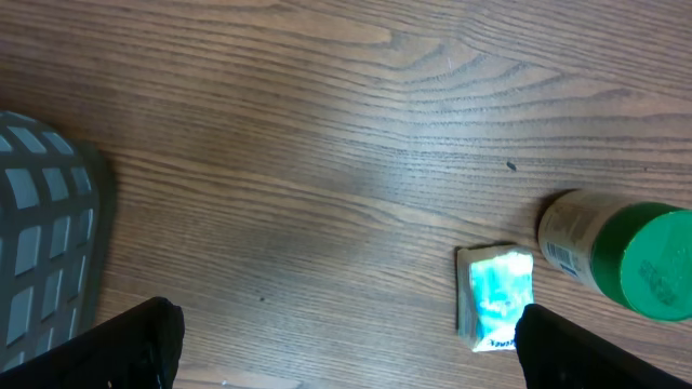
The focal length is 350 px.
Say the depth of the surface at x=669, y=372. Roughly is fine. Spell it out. twelve inches
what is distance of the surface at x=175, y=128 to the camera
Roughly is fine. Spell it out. ten inches
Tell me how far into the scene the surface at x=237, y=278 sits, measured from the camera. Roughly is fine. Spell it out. eleven inches
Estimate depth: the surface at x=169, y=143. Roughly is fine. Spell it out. ten inches
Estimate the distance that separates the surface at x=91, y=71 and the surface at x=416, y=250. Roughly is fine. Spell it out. eleven inches
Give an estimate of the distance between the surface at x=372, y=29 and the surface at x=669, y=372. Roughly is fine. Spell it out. fifteen inches
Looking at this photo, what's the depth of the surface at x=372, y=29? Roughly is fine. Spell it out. ten inches
